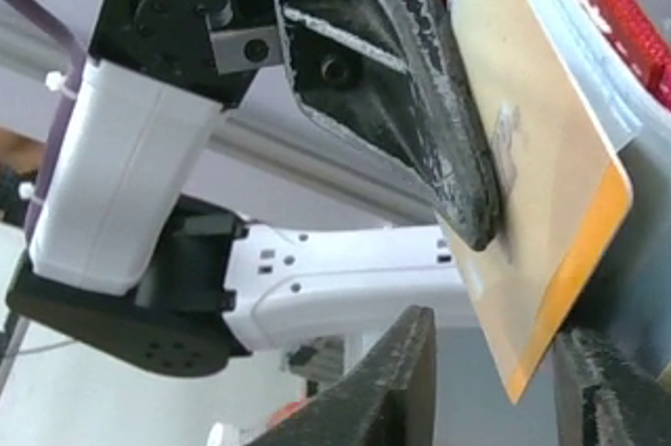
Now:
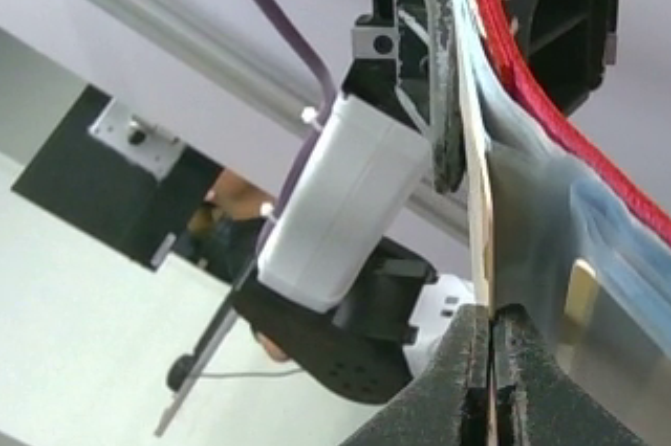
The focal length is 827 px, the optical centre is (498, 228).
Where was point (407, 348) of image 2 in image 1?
[228, 315]
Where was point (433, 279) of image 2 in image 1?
[242, 233]
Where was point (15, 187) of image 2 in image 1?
out of view
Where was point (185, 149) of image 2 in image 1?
out of view
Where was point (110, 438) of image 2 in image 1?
out of view
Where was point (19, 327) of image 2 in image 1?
out of view
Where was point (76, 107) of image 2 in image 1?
out of view
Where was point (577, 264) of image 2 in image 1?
moved
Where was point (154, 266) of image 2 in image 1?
out of view
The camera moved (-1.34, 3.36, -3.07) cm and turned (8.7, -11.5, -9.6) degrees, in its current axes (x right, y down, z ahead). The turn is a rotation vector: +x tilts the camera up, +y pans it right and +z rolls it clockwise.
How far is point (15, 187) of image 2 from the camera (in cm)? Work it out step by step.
Match in image 1: out of view, so can't triangulate
Estimated depth ≈ 113.2 cm
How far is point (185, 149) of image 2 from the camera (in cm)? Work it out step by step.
Match in image 1: out of view, so can't triangulate
Estimated depth ≈ 120.2 cm
